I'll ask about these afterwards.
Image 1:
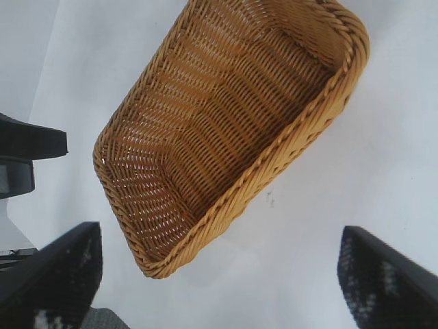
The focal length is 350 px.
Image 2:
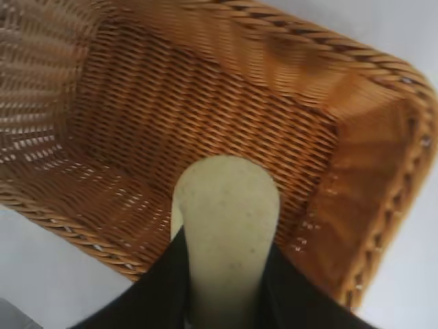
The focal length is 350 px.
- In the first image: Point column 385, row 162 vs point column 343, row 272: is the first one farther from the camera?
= yes
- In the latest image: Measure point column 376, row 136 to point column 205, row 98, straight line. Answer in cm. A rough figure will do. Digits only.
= 13
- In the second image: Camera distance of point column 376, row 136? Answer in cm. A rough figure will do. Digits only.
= 22
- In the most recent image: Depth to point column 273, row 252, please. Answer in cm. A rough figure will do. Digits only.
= 10
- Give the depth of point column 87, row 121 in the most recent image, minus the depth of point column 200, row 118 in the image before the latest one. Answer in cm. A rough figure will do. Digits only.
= -10
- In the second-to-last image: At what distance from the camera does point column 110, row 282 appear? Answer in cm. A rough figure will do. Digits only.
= 47
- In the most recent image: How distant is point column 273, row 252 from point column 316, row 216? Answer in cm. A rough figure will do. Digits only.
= 17
